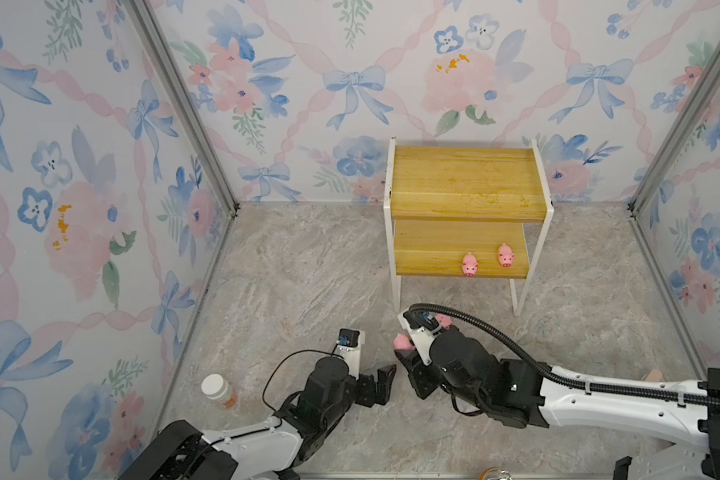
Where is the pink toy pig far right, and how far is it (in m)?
(506, 253), 0.884 m
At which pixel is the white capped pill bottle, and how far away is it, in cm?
(215, 386), 81.9 cm
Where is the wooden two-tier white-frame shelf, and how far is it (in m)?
(455, 211), 0.759 m
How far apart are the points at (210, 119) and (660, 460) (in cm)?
112.6
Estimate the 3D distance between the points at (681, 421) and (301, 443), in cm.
49.5
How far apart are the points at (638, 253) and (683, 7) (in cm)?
57.0
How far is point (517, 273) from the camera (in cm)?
89.2
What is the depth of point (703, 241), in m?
0.991
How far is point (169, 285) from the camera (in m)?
0.956
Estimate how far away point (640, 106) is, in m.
1.017
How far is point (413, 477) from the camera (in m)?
0.797
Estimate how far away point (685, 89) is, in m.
0.978
